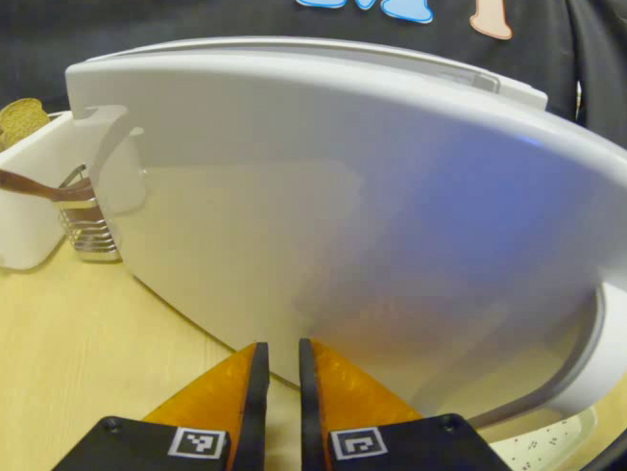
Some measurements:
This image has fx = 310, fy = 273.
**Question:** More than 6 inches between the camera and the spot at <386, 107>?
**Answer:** nope

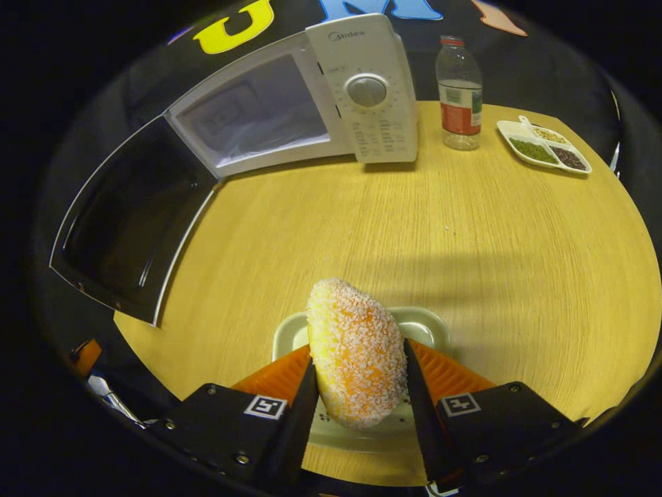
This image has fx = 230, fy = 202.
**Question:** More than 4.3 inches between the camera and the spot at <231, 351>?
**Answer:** yep

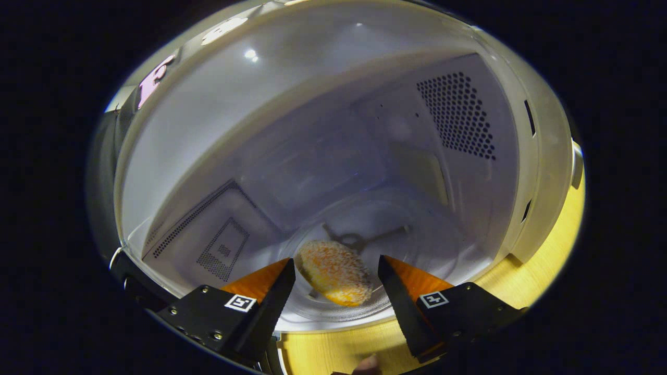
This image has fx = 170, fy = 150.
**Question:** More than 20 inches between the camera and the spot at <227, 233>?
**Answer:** nope

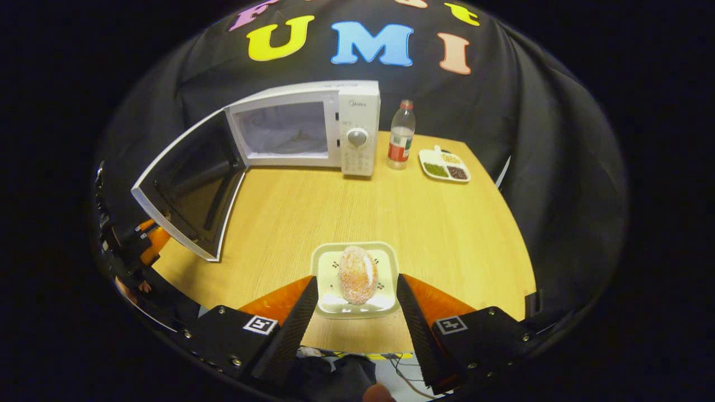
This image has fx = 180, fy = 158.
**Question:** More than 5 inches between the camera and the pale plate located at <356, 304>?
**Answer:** yep

